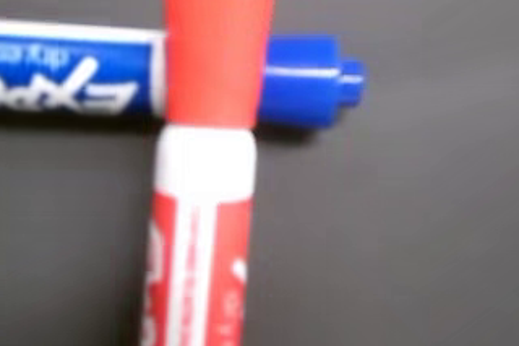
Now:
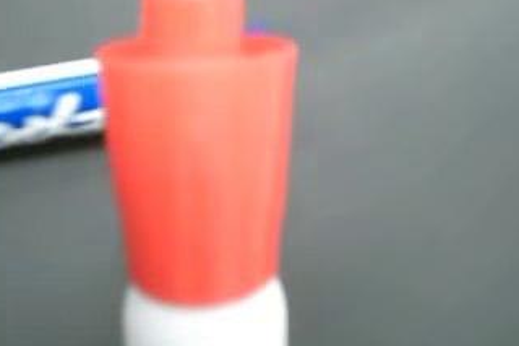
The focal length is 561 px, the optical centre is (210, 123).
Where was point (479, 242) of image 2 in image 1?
[511, 334]
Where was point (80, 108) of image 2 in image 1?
[96, 78]
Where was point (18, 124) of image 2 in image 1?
[16, 82]
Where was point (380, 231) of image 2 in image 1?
[404, 299]
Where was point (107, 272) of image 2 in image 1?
[74, 282]
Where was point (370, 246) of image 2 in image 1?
[389, 314]
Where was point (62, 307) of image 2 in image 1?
[9, 314]
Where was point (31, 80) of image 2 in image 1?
[43, 33]
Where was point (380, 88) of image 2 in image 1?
[438, 136]
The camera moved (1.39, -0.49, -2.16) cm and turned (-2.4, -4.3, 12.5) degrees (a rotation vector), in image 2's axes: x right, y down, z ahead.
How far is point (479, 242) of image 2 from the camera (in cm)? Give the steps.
In image 1: (511, 334)
Lens distortion: small
With the camera's turn undone = (511, 334) rotated by (2.4, 4.3, -12.5) degrees = (601, 240)
Shift in x = 601 - 479 = 122 px
Pixels from centre = 601 - 210 = 391 px
Depth = (focal length * move right - pixels from centre * move ahead) / shift = (561 * 1.39 - 391 * (-2.16)) / 122 = (779.79 - (-844.56)) / 122 = 1624.35 / 122 = 13.3 cm
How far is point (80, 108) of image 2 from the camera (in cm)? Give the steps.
In image 1: (96, 78)
Lens distortion: small
With the camera's turn undone = (96, 78) rotated by (2.4, 4.3, -12.5) degrees = (129, 76)
Shift in x = 129 - 80 = 49 px
Pixels from centre = 129 - 210 = -81 px
Depth = (focal length * move right - pixels from centre * move ahead) / shift = (561 * 1.39 - (-81) * (-2.16)) / 49 = (779.79 - 174.96) / 49 = 604.83 / 49 = 12.3 cm
